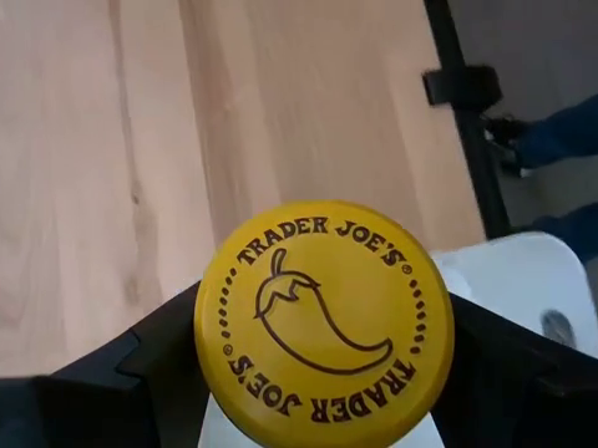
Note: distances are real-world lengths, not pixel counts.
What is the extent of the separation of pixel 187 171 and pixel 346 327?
0.204 metres

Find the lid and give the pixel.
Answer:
[322, 325]

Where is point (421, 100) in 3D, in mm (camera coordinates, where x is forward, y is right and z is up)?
(302, 89, 90)

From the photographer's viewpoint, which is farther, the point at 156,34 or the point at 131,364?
the point at 156,34

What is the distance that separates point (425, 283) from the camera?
0.078 meters

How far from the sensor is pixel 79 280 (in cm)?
22.8

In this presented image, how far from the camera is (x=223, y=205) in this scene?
0.256 m

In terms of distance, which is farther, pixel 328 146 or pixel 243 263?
pixel 328 146

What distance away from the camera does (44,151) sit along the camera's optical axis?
9.33 inches

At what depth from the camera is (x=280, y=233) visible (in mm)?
82

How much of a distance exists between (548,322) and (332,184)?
0.144 metres

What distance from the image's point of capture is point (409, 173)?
289 mm

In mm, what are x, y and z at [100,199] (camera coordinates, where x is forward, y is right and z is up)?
(239, -123, 15)

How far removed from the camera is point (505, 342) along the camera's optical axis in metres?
0.070

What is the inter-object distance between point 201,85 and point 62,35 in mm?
96

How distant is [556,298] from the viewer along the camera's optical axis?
0.696ft

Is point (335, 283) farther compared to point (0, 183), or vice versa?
point (0, 183)
